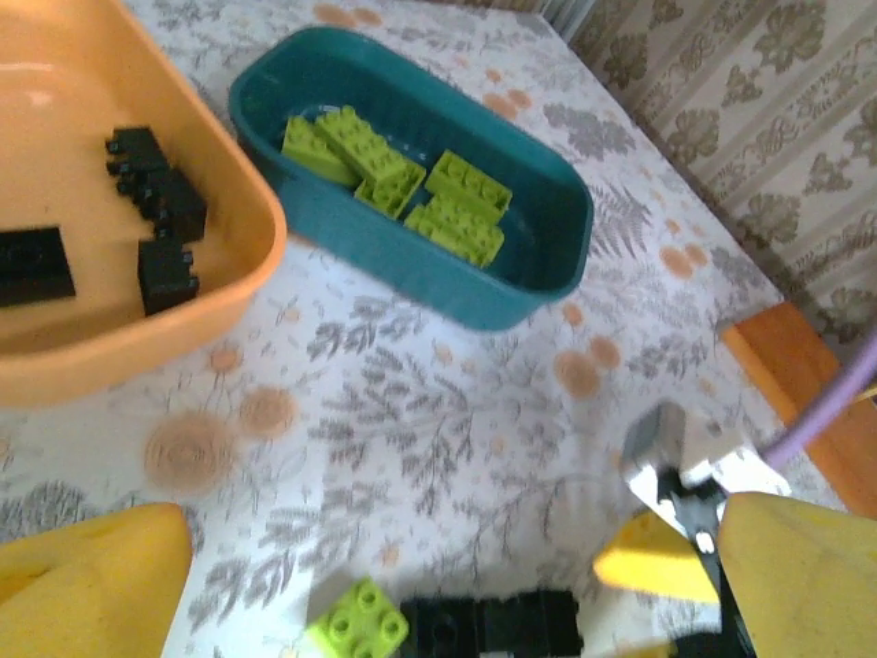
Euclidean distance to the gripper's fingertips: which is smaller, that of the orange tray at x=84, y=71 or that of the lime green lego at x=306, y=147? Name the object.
the lime green lego
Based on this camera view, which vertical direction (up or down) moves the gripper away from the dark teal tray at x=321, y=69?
down
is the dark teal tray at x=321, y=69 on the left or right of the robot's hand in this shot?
left
